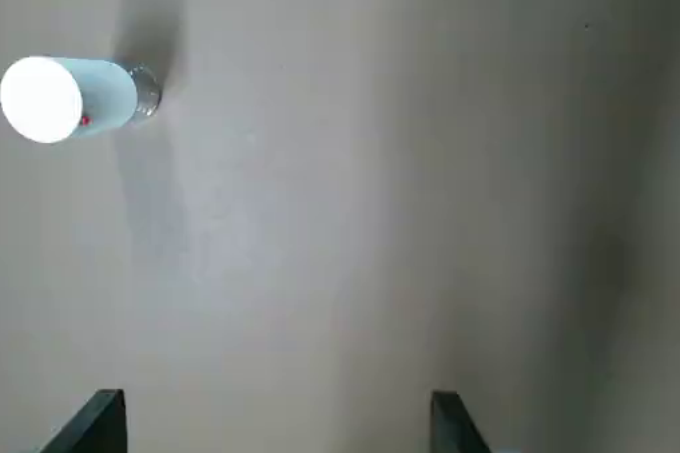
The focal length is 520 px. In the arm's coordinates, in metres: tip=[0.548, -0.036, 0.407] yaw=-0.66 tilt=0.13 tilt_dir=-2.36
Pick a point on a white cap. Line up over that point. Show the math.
White cap: pixel (38, 92)
Where the gripper would land: (314, 181)
Error right in the picture ≈ -0.190 m
Error up in the picture ≈ 0.093 m
Picture right, in the arm's axes = (cos(yaw), sin(yaw)) = (cos(-0.66), sin(-0.66)) = (0.790, -0.613)
Picture up, in the arm's axes = (-sin(yaw), cos(yaw)) = (0.613, 0.790)
Move = error right × picture right + error up × picture up = -0.190 × (0.790, -0.613) + 0.093 × (0.613, 0.790) = (-0.093, 0.190) m
New position = tip + move = (0.548, -0.036) + (-0.093, 0.190) = (0.455, 0.154) m
Distance to move = √((-0.093)² + 0.190²) = 0.212 m
Lined up before the move (within 0.02 m)? 0.212 ≥ 0.02, so no
